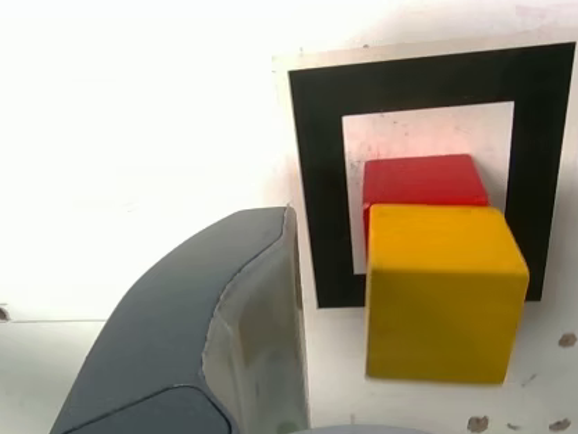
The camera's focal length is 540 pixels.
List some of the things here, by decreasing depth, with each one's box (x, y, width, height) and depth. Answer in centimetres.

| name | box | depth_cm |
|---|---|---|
| red block | [362, 154, 127, 91] | 18.7 |
| yellow block | [366, 205, 162, 179] | 14.3 |

